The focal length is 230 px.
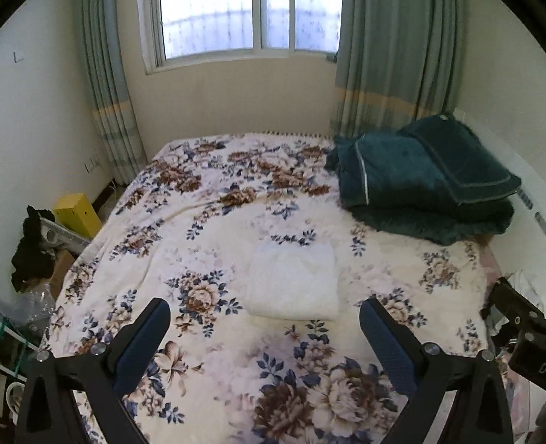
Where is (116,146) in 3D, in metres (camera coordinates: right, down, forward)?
(-1.288, -0.643, 1.528)

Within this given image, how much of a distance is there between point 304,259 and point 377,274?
25.5 cm

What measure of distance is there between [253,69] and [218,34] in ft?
1.468

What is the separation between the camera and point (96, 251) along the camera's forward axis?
2.340 ft

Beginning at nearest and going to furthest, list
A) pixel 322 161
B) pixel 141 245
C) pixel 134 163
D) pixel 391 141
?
pixel 141 245 → pixel 391 141 → pixel 322 161 → pixel 134 163

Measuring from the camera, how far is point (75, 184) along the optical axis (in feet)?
4.402

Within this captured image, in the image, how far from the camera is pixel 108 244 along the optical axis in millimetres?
736

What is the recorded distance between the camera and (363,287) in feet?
2.125

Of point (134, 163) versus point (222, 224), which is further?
point (134, 163)

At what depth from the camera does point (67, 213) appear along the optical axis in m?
1.118

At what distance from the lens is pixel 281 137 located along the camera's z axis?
1.297m

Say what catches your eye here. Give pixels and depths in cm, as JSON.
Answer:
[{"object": "folded dark green blanket", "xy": [427, 179], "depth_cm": 68.7}, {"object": "white garment", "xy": [294, 281], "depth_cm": 60.4}, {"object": "floral bedspread", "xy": [224, 209], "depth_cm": 87.5}, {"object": "yellow box", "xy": [73, 213], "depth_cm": 112.7}]

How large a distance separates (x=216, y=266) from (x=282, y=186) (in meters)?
0.458

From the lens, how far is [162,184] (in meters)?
1.002

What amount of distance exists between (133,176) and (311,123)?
1.529m

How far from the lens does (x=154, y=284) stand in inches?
24.67

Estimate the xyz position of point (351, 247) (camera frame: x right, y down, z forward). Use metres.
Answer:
(0.269, 0.086, 0.757)

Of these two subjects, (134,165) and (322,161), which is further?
(134,165)
